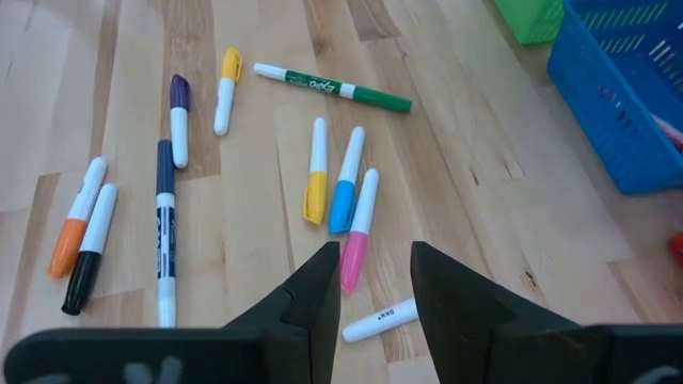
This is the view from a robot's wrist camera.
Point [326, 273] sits 82 millimeters from the camera.
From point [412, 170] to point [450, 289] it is 187 millimeters.
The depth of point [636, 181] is 227 millimeters.
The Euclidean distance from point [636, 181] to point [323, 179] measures 208 millimeters.
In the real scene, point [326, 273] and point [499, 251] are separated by 181 millimeters, point to point.
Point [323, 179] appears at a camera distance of 241 millimeters.
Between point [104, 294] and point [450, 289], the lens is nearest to point [450, 289].
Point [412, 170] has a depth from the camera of 255 millimeters.
